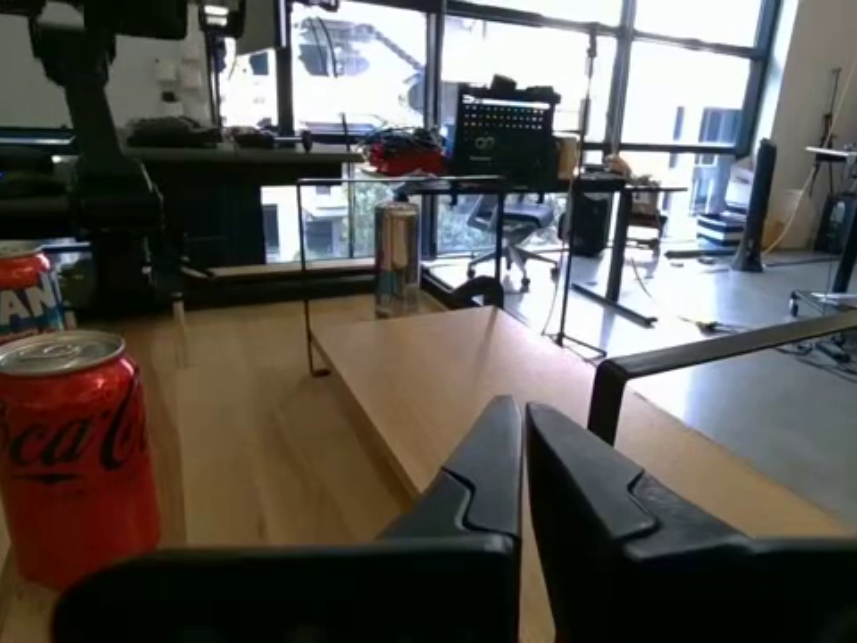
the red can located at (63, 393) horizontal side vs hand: left
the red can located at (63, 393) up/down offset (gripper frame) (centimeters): down 6.7
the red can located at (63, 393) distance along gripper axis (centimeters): 14.1
